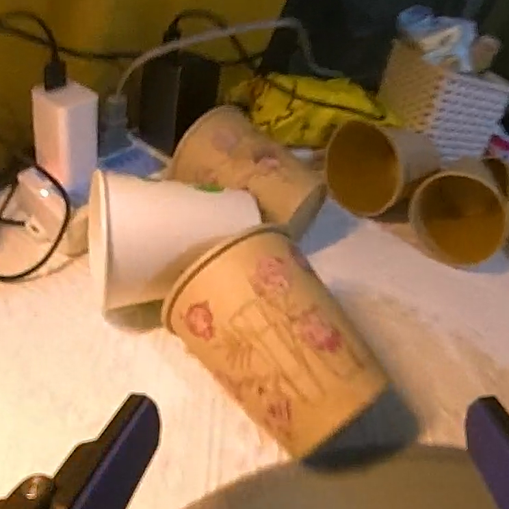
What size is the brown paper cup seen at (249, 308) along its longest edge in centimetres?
8.5 centimeters
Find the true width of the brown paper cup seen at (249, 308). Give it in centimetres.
5.7 centimeters
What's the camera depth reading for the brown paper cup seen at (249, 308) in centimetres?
15.9 centimeters
